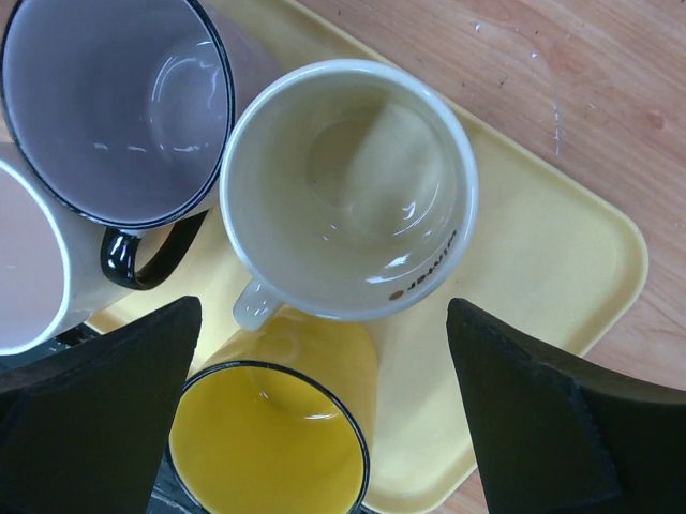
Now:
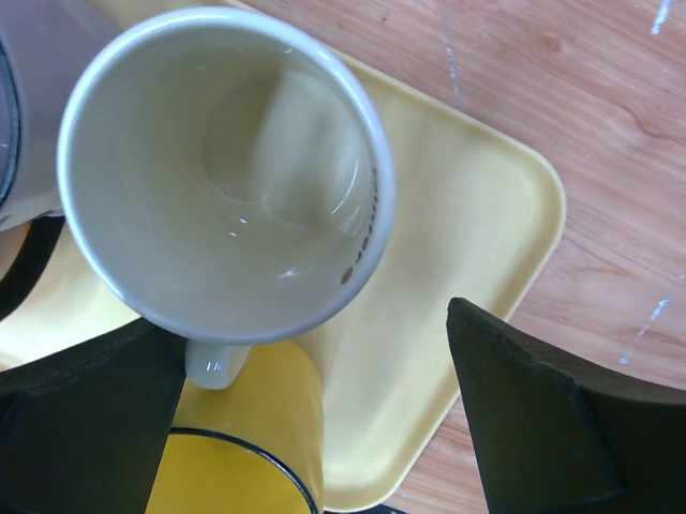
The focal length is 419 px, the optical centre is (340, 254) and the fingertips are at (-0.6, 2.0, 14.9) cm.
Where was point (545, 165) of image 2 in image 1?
[631, 227]
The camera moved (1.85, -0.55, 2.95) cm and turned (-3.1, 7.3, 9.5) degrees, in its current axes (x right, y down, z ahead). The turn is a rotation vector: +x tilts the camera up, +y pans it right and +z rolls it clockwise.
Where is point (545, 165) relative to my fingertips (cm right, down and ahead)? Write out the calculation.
Match in image 1: (631, 227)
Lens distortion: small
With the camera's turn undone = (631, 227) rotated by (3.1, -7.3, -9.5) degrees = (551, 167)
Parallax in x = 551 − 545 = 6 px, too small to triangulate
Depth by eye ≈ 17.8 cm
Right of the camera = (x − centre x) × depth ÷ focal length = (545 − 340) × 17.8 ÷ 419 = 8.7 cm
Down from the camera = (y − centre y) × depth ÷ focal length = (165 − 254) × 17.8 ÷ 419 = -3.8 cm
Offset = (right, down, depth) − fingertips = (8.7, -3.8, 17.8) − (-0.6, 2.0, 14.9) = (9.3, -5.8, 2.9) cm
Between the fingers? no
